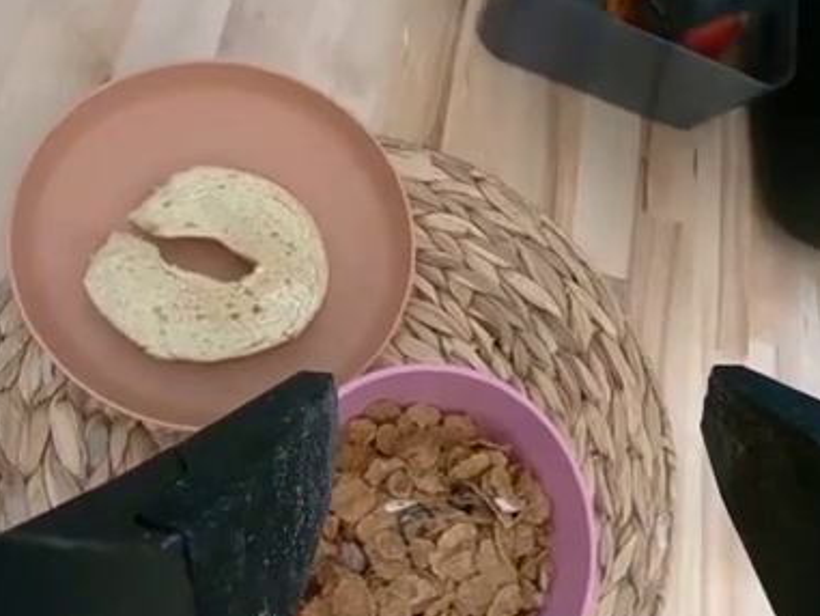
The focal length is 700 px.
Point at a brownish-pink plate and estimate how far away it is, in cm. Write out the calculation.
Position in the image: (214, 113)
Edges: (18, 297), (396, 179)
Apparent size = √((396 − 18)² + (297 − 179)²) = 396 px
Physical size ≈ 18.7 cm
Depth = focal length × physical size / apparent size = 700 × 18.7 / 396 = 33.1 cm
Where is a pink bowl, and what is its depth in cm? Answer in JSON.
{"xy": [453, 388], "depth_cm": 31.6}
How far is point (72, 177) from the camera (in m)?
0.339
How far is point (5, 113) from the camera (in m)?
0.346
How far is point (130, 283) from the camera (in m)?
0.316
